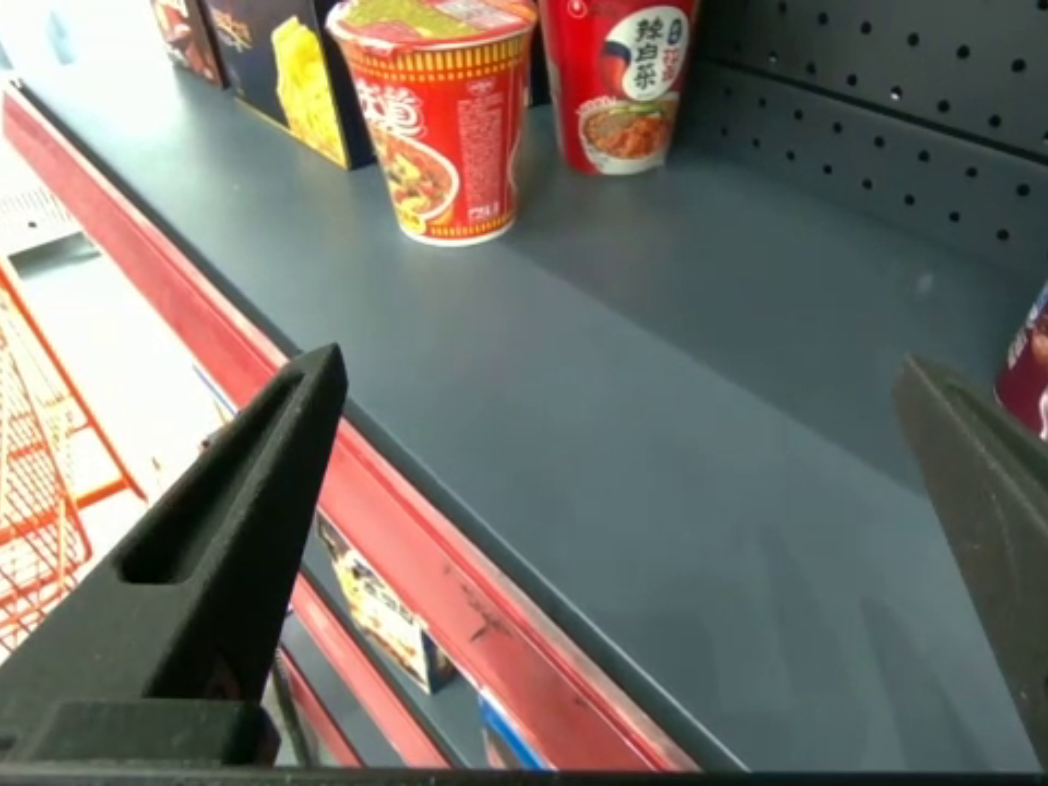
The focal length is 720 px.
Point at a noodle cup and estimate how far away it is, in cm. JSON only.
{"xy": [433, 53], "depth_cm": 32.4}
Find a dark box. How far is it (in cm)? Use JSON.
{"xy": [282, 57], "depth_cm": 44.3}
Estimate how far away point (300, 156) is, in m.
0.472
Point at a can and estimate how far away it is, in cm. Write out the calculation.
Pixel: (616, 42)
Opposite edges: (551, 87), (682, 87)
Size in the image = 682 - 551 = 131 px
Actual size ≈ 8.1 cm
Distance from the camera = focal length * actual size / size in the image = 720 * 8.1 / 131 = 44.5 cm
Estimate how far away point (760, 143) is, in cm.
45.5
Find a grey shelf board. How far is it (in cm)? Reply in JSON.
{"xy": [623, 367], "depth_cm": 32.8}
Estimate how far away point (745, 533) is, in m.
0.268
